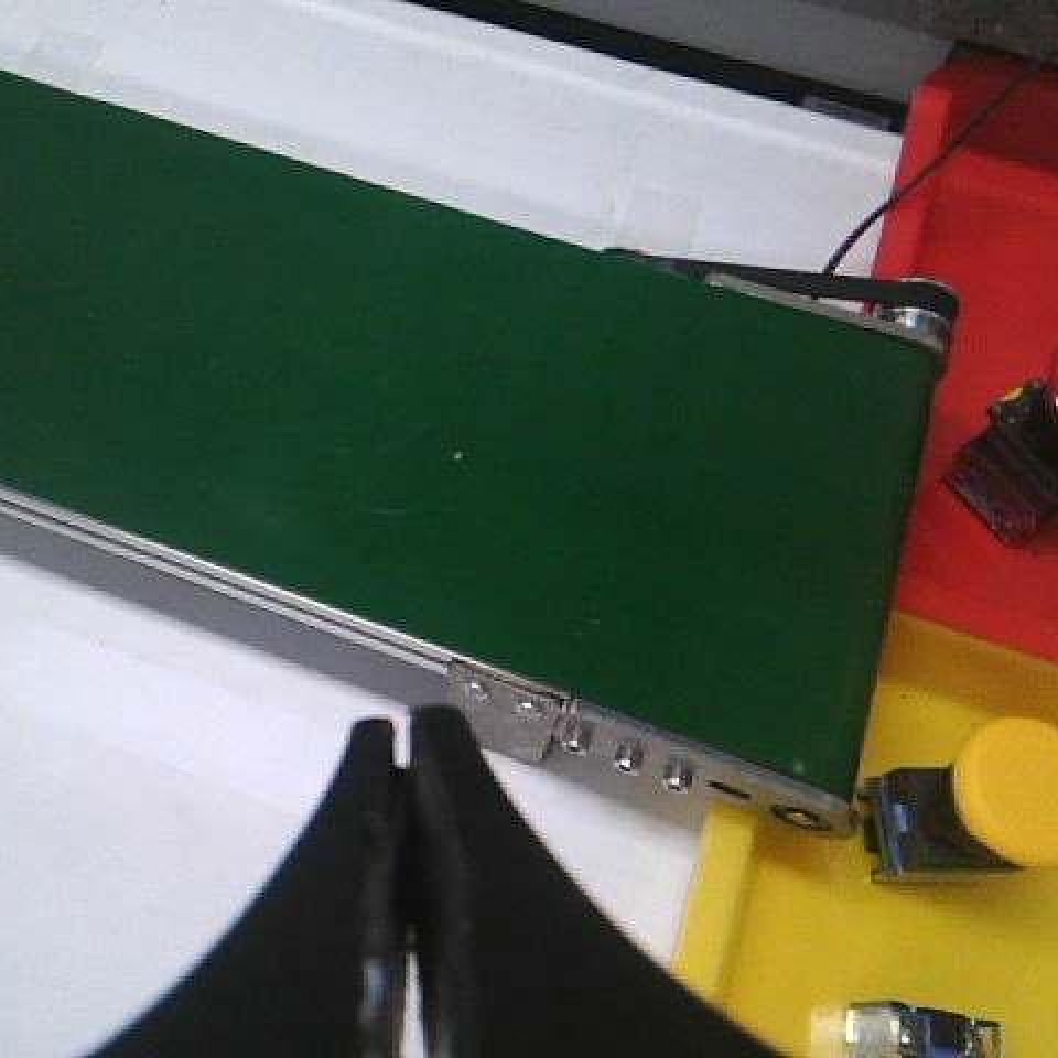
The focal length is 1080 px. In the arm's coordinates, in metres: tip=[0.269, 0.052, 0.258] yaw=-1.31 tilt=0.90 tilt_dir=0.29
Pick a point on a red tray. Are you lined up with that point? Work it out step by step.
Red tray: pixel (1010, 221)
Where the gripper would land if it went straight down: (460, 1026)
Offset right in the image: about 0.242 m
Offset up in the image: about 0.289 m
Image right, in the arm's axes = (cos(yaw), sin(yaw)) = (cos(-1.31), sin(-1.31)) = (0.258, -0.966)
Image up, in the arm's axes = (-sin(yaw), cos(yaw)) = (0.966, 0.258)
Move = offset right * image right + offset up * image up = 0.242 * (0.258, -0.966) + 0.289 * (0.966, 0.258) = (0.342, -0.159) m
New position = tip + move = (0.269, 0.052) + (0.342, -0.159) = (0.611, -0.107) m
Length of the move = sqrt(0.342^2 + (-0.159)^2) = 0.377 m
Lined up (within 0.02 m)? 0.377 >= 0.02, so no
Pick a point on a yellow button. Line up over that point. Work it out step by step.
Yellow button: pixel (1030, 792)
Where the gripper would land if it went straight down: (460, 1026)
Offset right in the image: about 0.145 m
Offset up in the image: about 0.041 m
Image right, in the arm's axes = (cos(yaw), sin(yaw)) = (cos(-1.31), sin(-1.31)) = (0.258, -0.966)
Image up, in the arm's axes = (-sin(yaw), cos(yaw)) = (0.966, 0.258)
Move = offset right * image right + offset up * image up = 0.145 * (0.258, -0.966) + 0.041 * (0.966, 0.258) = (0.077, -0.129) m
New position = tip + move = (0.269, 0.052) + (0.077, -0.129) = (0.346, -0.077) m
Length of the move = sqrt(0.077^2 + (-0.129)^2) = 0.150 m
Already lined up (within 0.02 m)? 0.150 >= 0.02, so no
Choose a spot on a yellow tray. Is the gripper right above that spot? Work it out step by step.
Yellow tray: pixel (790, 937)
Where the gripper would land if it went straight down: (460, 1026)
Offset right in the image: about 0.101 m
Offset up in the image: about 0.021 m
Image right, in the arm's axes = (cos(yaw), sin(yaw)) = (cos(-1.31), sin(-1.31)) = (0.258, -0.966)
Image up, in the arm's axes = (-sin(yaw), cos(yaw)) = (0.966, 0.258)
Move = offset right * image right + offset up * image up = 0.101 * (0.258, -0.966) + 0.021 * (0.966, 0.258) = (0.046, -0.092) m
New position = tip + move = (0.269, 0.052) + (0.046, -0.092) = (0.315, -0.040) m
Length of the move = sqrt(0.046^2 + (-0.092)^2) = 0.103 m
Lined up (within 0.02 m)? 0.103 >= 0.02, so no
